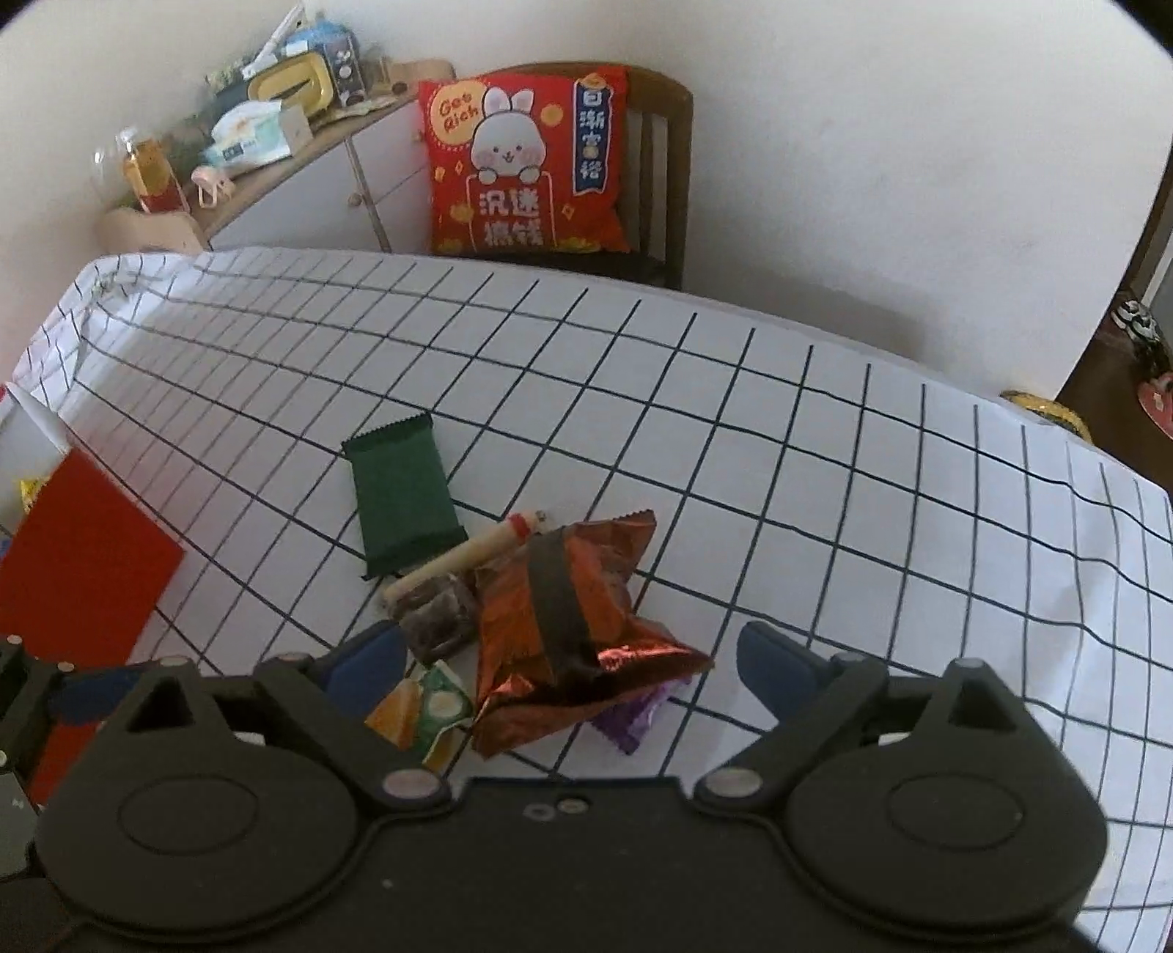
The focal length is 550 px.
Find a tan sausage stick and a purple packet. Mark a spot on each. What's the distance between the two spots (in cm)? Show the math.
Tan sausage stick: at (470, 557), depth ≈ 23.9 cm
Purple packet: at (624, 723), depth ≈ 19.7 cm
Offset across the image ≈ 8.9 cm
Depth offset = 23.9 - 19.7 = 4.2 cm
Distance = √(offset across the image² + depth offset²) = √(8.9² + 4.2²) = 9.8 cm
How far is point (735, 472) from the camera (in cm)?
26.0
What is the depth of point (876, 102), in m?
0.563
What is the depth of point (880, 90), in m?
0.544
